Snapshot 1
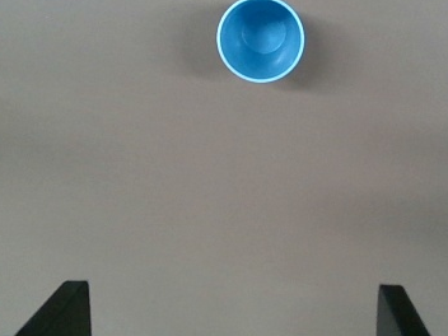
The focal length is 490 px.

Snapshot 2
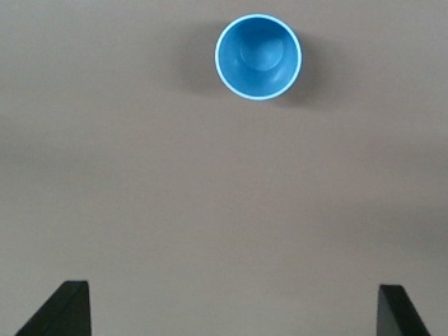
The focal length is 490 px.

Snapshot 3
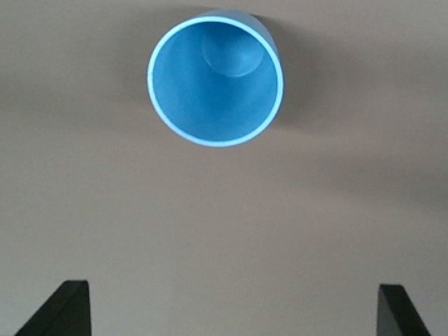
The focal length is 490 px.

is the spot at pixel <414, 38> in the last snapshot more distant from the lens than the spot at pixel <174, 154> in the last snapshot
nope
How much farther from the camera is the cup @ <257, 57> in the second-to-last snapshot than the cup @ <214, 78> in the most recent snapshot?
16.2cm
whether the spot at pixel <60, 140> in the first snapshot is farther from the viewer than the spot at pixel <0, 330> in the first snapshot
nope
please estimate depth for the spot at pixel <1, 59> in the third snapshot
40.6cm
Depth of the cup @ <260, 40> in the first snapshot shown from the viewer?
53.2cm
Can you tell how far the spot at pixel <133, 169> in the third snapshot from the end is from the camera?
60.4cm
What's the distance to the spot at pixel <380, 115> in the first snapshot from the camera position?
54.2cm
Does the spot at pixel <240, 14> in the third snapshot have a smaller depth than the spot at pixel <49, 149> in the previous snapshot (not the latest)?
yep
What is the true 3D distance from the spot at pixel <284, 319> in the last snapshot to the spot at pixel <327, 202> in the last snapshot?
13.4cm
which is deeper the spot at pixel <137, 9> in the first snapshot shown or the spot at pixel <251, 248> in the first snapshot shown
the spot at pixel <251, 248> in the first snapshot shown
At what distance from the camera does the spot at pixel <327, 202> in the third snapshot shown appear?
42.1cm
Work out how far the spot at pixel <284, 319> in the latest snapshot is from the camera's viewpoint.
48.3cm
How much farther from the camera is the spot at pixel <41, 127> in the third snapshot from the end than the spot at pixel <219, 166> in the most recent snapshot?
18.0cm
